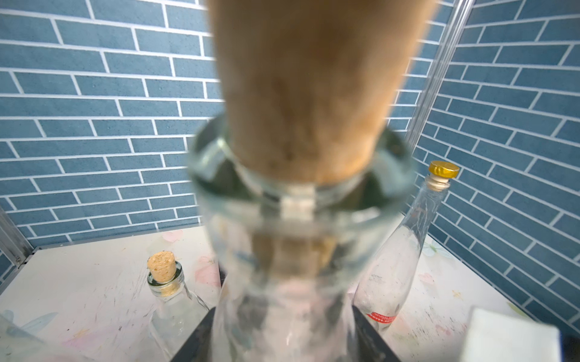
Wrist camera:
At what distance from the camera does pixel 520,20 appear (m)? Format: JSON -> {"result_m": 0.461}
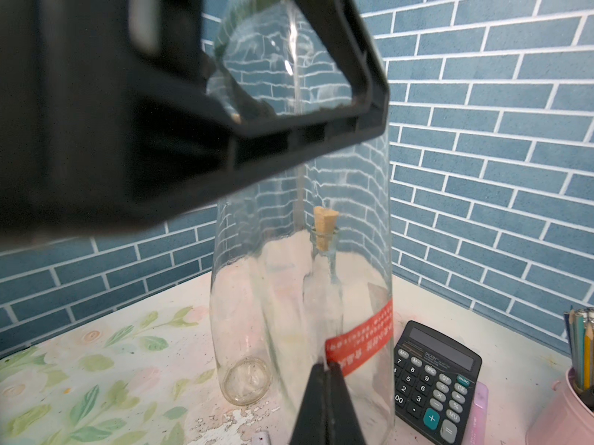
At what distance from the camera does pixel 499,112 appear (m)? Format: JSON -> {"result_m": 0.440}
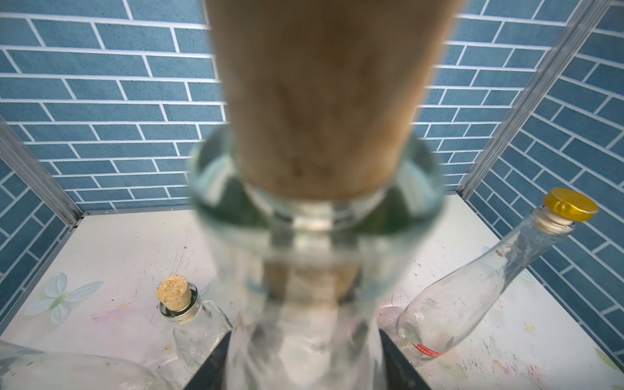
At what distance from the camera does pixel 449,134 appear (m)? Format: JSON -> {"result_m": 0.611}
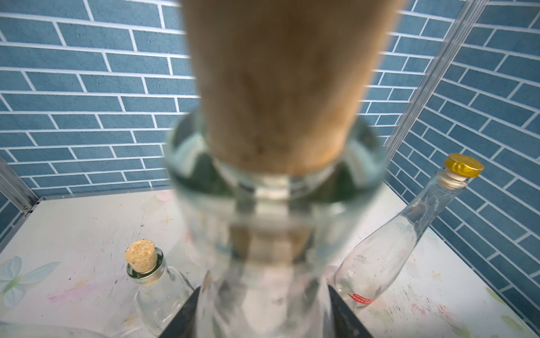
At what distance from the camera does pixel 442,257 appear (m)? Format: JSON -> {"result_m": 0.523}
